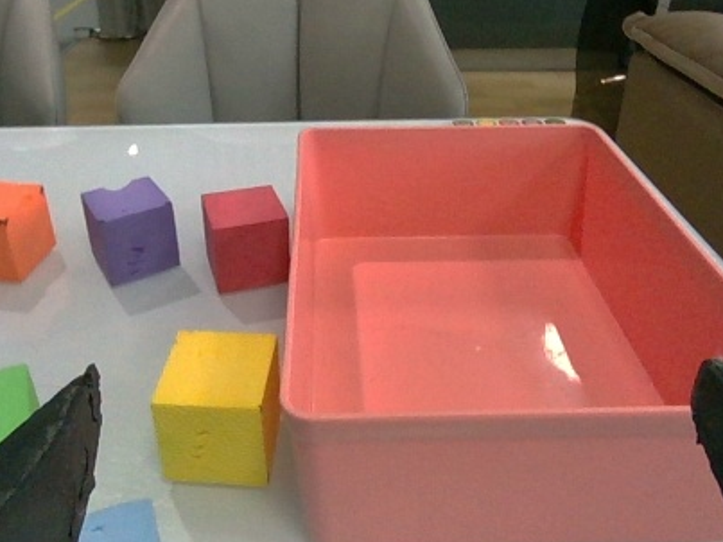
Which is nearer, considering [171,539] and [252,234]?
[171,539]

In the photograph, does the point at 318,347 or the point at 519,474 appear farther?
the point at 318,347

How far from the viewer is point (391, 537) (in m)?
0.373

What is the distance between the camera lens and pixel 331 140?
23.33 inches

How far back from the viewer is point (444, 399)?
1.570 feet

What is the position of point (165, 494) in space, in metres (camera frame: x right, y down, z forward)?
(-0.112, 0.127, 0.407)

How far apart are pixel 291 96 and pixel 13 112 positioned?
400 mm

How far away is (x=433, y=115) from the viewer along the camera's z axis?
98.5 centimetres

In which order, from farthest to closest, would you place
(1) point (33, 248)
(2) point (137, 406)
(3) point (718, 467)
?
(1) point (33, 248) > (2) point (137, 406) > (3) point (718, 467)

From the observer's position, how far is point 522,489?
352mm

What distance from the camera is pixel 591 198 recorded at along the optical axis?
600 mm

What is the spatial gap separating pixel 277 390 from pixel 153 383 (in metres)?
0.114

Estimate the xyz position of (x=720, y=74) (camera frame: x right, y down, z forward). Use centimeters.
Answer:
(67.7, -37.4, 137.3)

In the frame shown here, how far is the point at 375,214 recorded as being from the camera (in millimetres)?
631

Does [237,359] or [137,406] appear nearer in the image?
[237,359]

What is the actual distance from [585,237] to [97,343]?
0.401 m

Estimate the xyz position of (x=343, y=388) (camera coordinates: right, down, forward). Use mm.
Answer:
(-13, 78, 484)

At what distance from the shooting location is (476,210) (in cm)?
63.3

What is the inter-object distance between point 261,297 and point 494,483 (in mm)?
272

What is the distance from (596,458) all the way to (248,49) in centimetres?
83.7

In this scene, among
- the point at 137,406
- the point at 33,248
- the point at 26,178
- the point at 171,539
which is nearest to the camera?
the point at 171,539

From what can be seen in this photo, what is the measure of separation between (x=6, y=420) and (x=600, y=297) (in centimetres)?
42.9

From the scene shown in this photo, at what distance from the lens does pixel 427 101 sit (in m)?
0.984
